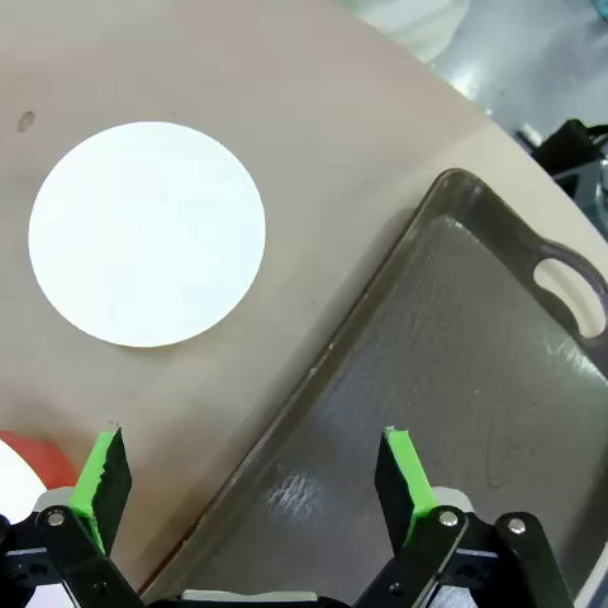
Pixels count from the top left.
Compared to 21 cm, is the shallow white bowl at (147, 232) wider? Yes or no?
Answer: No.
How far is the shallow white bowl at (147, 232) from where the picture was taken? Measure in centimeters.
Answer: Roughly 22 cm.
